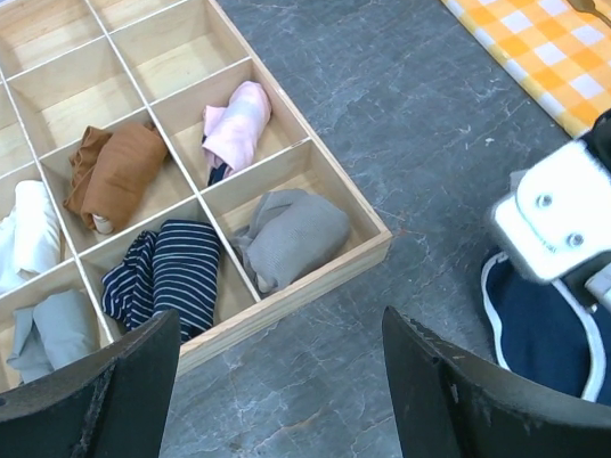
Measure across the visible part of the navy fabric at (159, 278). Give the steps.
True span ≈ 8.6 cm
Opposite edges: (105, 275), (215, 283)
Span in pixels = √((215 − 105)² + (283 − 275)²) = 110 px
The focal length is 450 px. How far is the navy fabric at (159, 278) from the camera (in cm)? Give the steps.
Depth = focal length × true span ÷ span in pixels = 450 × 8.6 ÷ 110 = 35.2 cm
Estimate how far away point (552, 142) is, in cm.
41.9
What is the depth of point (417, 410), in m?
0.109
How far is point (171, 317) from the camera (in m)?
0.140
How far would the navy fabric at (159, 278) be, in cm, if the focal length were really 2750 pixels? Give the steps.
Depth = focal length × true span ÷ span in pixels = 2750 × 8.6 ÷ 110 = 215.0 cm
